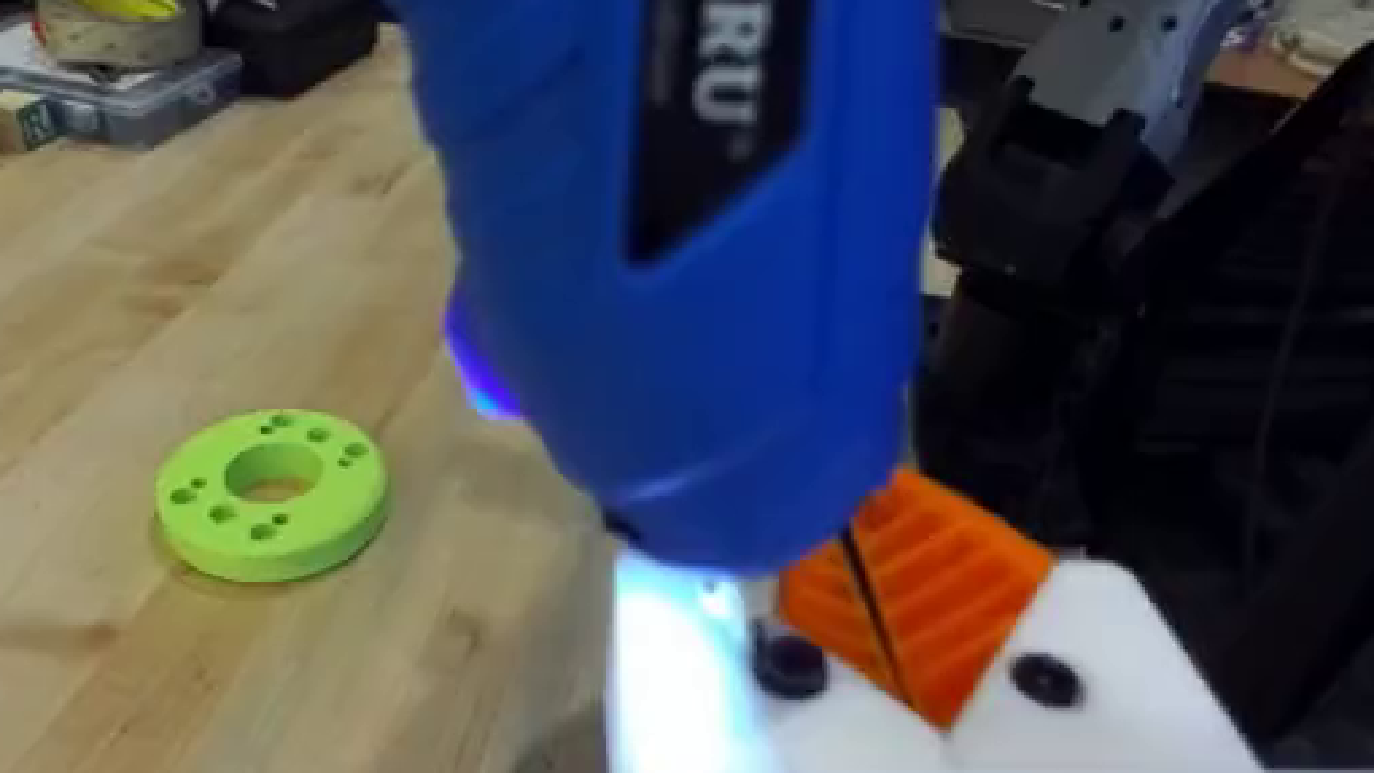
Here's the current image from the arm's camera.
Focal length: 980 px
Not the length, the width: how wide is the round green disc? Roughly is fine. Tell me briefly. The physical width of the round green disc comes out to 9 cm.
